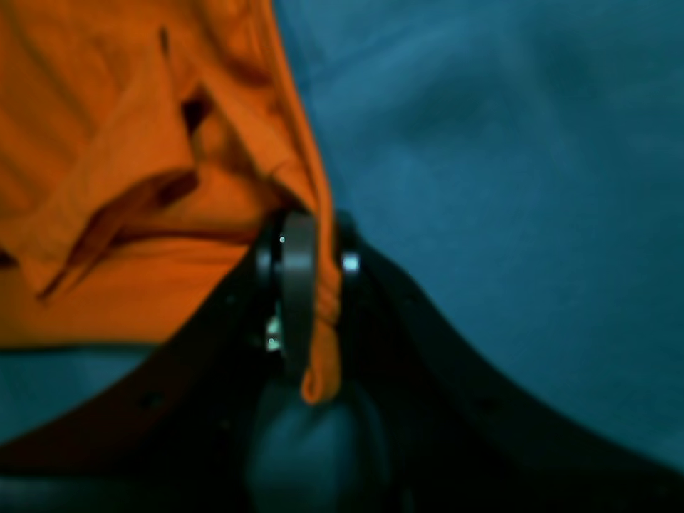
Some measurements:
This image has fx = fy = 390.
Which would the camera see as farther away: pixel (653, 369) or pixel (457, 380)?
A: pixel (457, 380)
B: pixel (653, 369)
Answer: B
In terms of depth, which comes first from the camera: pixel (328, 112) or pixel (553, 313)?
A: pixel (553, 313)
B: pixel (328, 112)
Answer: A
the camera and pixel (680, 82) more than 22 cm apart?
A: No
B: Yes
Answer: A
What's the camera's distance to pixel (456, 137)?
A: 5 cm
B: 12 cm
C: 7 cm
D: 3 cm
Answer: B
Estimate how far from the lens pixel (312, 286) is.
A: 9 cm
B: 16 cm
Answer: A
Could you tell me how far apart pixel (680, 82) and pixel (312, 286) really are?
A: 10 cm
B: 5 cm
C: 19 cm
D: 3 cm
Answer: A
